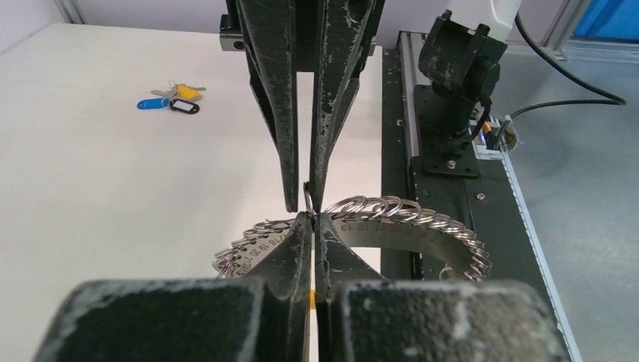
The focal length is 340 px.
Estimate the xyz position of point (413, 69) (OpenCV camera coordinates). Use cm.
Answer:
(16.8, -19.8, 60.0)

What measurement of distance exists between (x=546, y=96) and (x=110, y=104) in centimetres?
69.8

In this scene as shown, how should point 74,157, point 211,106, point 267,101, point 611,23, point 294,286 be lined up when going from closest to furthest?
1. point 294,286
2. point 267,101
3. point 74,157
4. point 211,106
5. point 611,23

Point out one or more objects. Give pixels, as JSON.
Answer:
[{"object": "keyring", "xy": [410, 212]}]

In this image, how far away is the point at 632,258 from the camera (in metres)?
0.347

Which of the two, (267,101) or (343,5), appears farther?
(267,101)

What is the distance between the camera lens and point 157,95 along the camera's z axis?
536 millimetres

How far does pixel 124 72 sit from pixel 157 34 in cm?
14.7

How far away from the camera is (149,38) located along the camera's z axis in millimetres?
671

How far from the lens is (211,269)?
335mm

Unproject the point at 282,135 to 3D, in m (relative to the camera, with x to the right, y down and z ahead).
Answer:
(-0.014, -0.018, 0.131)

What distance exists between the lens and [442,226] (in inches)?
6.31

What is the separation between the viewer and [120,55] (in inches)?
24.55

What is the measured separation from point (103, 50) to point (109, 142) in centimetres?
28.9

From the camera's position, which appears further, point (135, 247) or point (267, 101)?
point (135, 247)

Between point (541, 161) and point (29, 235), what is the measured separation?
619 mm

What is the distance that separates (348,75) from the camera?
127 millimetres

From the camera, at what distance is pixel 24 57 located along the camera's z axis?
61.0cm
